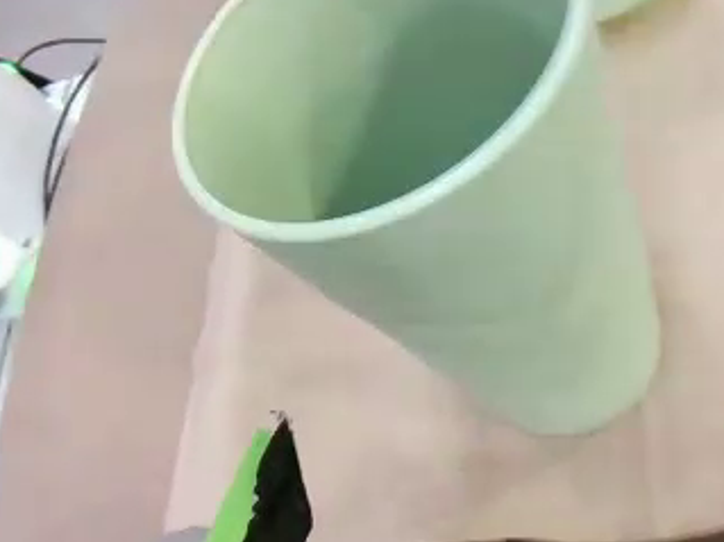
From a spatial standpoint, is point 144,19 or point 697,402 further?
point 144,19

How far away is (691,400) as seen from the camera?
249 mm

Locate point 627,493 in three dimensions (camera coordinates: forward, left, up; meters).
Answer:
(0.246, -0.083, -0.072)

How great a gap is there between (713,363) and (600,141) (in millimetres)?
134

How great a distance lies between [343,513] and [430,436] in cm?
4.1

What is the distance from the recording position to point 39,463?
1.177ft

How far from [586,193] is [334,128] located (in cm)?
6.6

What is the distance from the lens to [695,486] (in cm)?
23.6

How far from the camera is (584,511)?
250 millimetres

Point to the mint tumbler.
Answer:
[418, 159]

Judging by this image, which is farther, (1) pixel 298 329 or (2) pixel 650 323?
(1) pixel 298 329

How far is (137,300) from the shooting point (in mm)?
378

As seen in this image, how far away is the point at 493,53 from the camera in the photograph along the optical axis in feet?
0.598

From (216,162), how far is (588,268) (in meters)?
0.081

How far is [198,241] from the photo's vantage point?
37.8 cm

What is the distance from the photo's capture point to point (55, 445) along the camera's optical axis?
0.360m

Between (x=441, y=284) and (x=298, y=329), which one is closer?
(x=441, y=284)

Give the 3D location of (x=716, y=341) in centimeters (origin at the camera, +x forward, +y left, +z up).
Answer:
(25.4, -11.6, -2.5)
